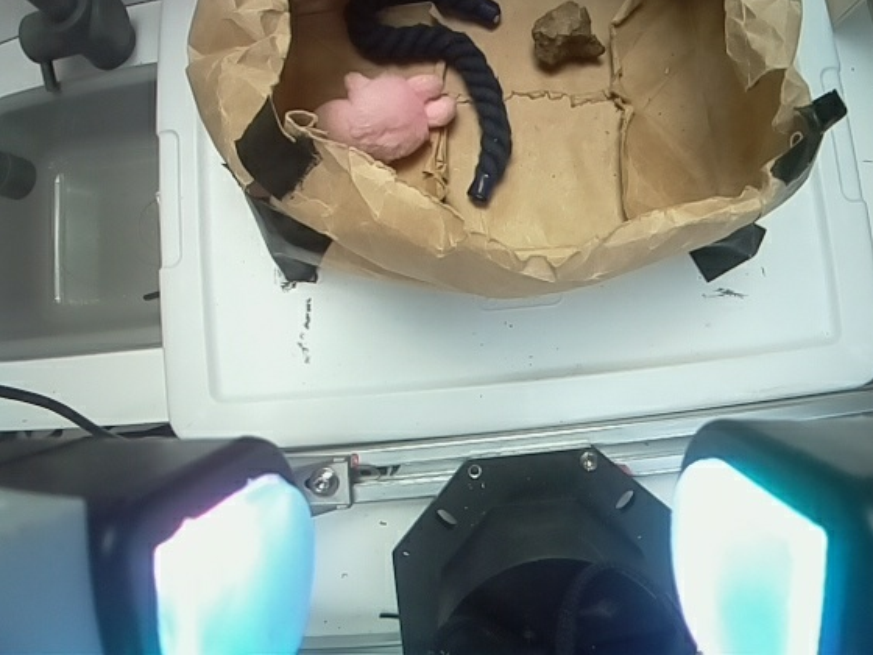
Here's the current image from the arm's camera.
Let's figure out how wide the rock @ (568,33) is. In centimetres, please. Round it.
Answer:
around 3 centimetres
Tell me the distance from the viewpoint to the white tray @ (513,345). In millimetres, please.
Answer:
around 287 millimetres
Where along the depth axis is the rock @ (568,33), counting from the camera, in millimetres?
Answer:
around 271 millimetres
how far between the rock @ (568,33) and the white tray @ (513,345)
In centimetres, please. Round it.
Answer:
around 17 centimetres
